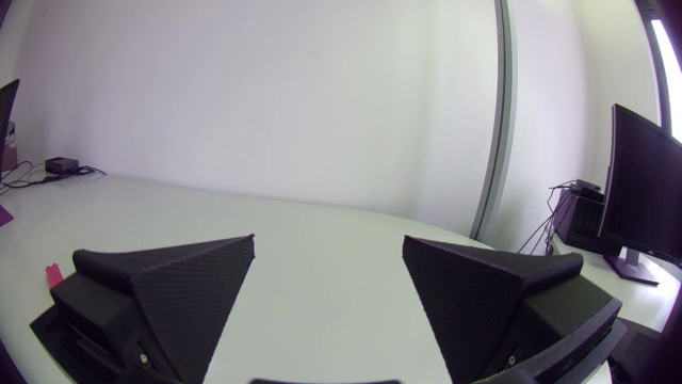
What's the z-distance of the point at (456, 59) from the camera?
=> around 732 millimetres
The point at (494, 18) and the point at (380, 84): distance?
=> around 664 millimetres
how far away is the point at (210, 28) from the camera in this shot
=> around 642 millimetres
how much farther is the point at (329, 147) compared to the point at (287, 338)
=> around 526 millimetres
Estimate the camera's range to the point at (380, 84).
=> around 739 millimetres
